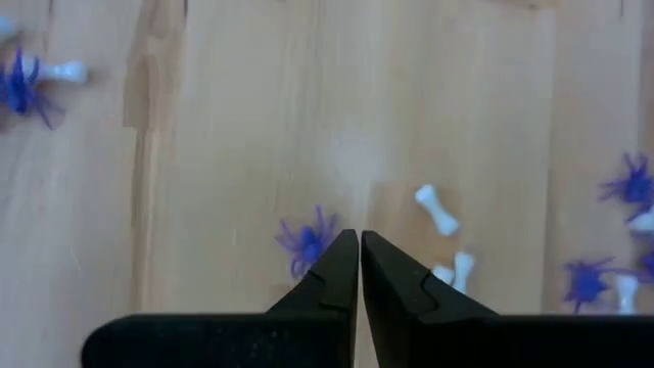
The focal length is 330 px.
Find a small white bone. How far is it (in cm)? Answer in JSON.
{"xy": [427, 199], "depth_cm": 15.1}
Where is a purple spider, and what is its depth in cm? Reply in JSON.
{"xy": [308, 245], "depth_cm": 14.7}
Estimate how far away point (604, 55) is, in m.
0.16
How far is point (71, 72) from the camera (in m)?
0.14
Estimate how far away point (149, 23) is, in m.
0.14
